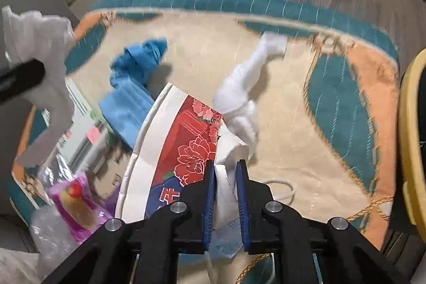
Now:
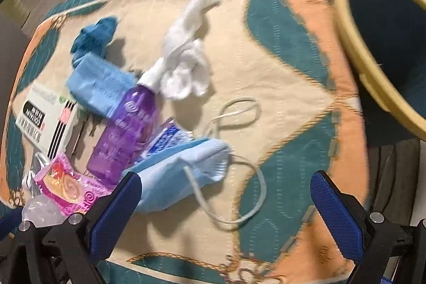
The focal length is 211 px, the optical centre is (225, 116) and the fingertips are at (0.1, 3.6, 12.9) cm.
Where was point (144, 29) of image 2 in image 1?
[195, 61]
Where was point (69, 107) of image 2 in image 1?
[98, 127]
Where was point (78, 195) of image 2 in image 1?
[91, 223]
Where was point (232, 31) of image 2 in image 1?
[290, 97]
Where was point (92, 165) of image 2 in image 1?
[111, 203]
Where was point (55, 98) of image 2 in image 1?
[86, 110]
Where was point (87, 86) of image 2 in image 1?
[120, 116]
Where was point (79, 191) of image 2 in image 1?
[93, 220]
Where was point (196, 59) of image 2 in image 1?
[246, 128]
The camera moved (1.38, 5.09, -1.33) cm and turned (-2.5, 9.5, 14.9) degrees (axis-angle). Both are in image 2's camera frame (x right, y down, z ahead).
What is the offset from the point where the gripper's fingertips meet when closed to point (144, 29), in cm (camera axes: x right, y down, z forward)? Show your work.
Same point in image 1: (195, 61)
Lens distortion: too large to triangulate
Depth ≈ 22.3 cm
Right of the camera ≈ -9.7 cm
Down from the camera ≈ -10.5 cm
Offset = (right, down, depth) − fingertips = (-9.7, -10.5, 22.3) − (0.1, 3.6, 12.9) = (-9.8, -14.1, 9.4) cm
Between the fingers? no
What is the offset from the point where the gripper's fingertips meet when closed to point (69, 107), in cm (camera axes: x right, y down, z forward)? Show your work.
Same point in image 1: (98, 127)
Lens distortion: too large to triangulate
Depth ≈ 18.1 cm
Right of the camera ≈ -16.9 cm
Down from the camera ≈ -1.0 cm
Offset = (right, down, depth) − fingertips = (-16.9, -1.0, 18.1) − (0.1, 3.6, 12.9) = (-17.0, -4.6, 5.2) cm
Between the fingers? no
